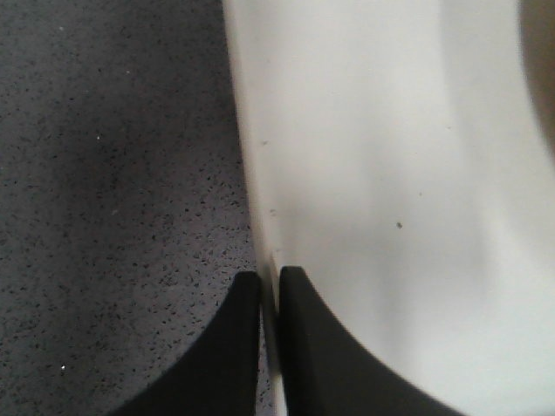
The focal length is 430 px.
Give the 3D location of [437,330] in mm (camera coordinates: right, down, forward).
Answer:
(55, 42, 152)

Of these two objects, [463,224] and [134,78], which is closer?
[463,224]

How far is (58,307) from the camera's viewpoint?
25.2cm

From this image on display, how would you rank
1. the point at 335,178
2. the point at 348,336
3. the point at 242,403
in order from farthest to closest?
the point at 335,178 → the point at 348,336 → the point at 242,403

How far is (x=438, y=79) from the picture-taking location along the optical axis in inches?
6.16

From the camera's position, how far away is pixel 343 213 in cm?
15.1

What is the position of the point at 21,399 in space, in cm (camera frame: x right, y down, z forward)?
(-14.1, 10.6, 24.0)

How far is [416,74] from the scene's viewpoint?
0.512 feet

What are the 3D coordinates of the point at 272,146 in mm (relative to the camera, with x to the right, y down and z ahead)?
(-2, -22, 153)

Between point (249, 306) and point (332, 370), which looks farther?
point (249, 306)

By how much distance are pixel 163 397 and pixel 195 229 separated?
0.694 ft

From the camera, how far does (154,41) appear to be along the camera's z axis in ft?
0.954

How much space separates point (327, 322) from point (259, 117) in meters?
0.089

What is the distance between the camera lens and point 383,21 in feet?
0.509

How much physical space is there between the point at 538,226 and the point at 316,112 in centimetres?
9.0

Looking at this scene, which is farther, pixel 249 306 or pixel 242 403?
pixel 249 306

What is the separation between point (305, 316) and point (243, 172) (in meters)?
0.199

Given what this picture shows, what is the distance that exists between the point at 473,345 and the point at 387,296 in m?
0.034

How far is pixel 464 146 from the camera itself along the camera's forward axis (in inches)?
6.17

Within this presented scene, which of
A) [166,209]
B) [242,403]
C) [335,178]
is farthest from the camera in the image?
[166,209]

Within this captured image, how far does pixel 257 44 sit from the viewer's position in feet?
0.509

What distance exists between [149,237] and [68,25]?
155 mm

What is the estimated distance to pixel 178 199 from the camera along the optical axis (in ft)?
0.896
